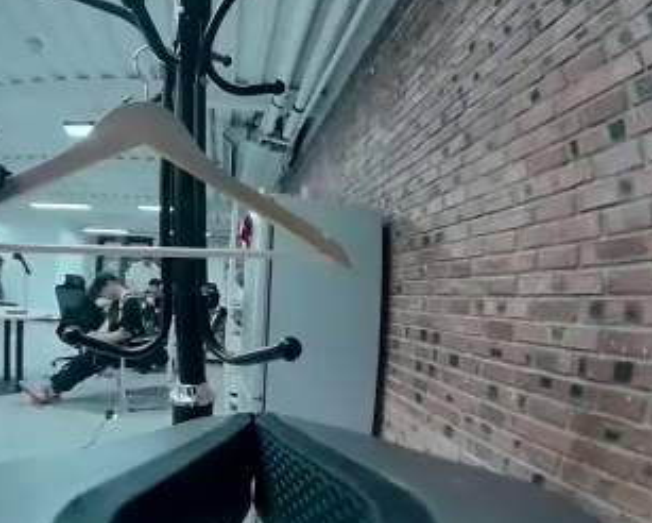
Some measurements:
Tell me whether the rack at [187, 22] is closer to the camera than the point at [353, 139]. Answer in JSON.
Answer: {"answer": true}
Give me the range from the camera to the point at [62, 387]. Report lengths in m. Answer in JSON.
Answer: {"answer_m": 2.138}
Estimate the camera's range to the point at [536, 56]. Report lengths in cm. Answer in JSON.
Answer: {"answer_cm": 73.2}
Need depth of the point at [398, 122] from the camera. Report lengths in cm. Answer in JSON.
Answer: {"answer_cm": 147.2}
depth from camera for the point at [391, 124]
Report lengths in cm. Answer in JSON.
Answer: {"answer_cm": 152.3}
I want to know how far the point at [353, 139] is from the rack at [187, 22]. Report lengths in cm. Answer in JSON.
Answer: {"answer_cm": 179.0}
